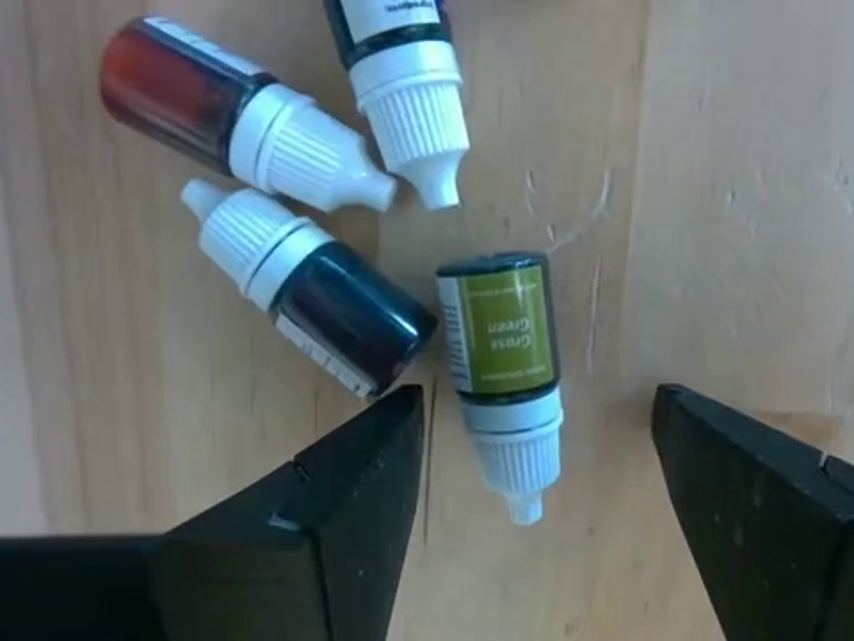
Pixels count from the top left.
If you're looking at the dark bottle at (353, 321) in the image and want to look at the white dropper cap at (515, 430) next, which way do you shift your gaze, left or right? right
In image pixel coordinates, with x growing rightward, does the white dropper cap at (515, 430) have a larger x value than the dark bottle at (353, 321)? yes
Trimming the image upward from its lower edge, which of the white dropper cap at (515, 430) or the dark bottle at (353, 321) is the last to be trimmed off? the dark bottle
